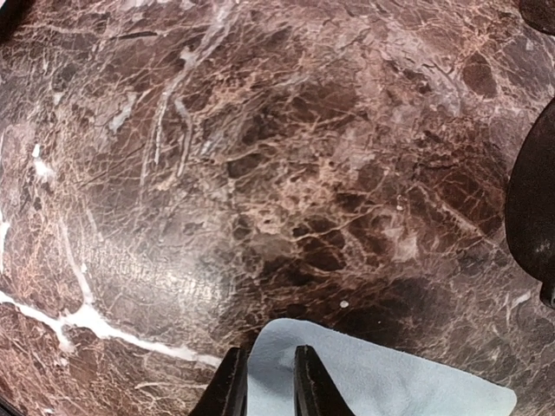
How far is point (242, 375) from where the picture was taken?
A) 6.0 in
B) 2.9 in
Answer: B)
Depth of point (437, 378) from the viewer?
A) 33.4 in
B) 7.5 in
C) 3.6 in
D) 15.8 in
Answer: C)
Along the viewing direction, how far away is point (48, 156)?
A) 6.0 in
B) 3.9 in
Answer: B)
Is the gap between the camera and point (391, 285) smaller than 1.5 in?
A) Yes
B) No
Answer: B)
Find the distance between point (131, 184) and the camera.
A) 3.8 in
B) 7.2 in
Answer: A)
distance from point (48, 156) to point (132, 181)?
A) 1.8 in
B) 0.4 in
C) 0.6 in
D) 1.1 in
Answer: A)
